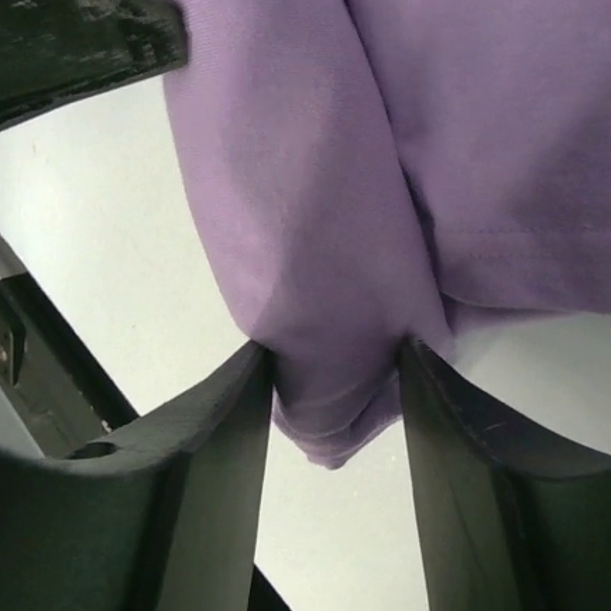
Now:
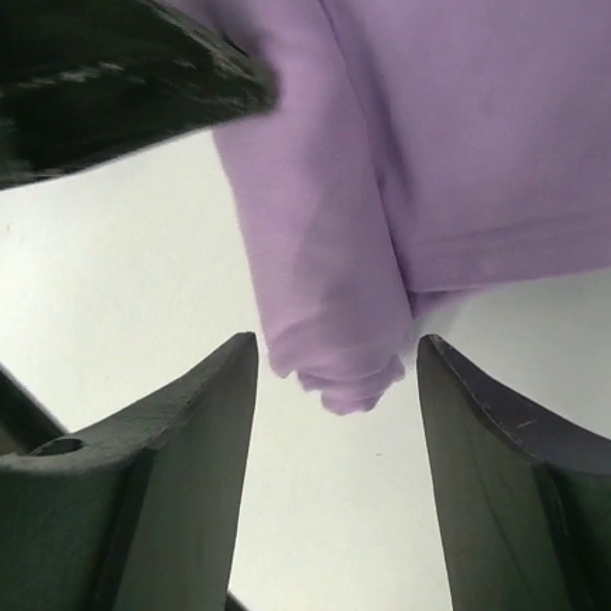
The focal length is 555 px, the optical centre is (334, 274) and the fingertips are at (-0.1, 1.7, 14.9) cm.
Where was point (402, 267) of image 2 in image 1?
[436, 260]
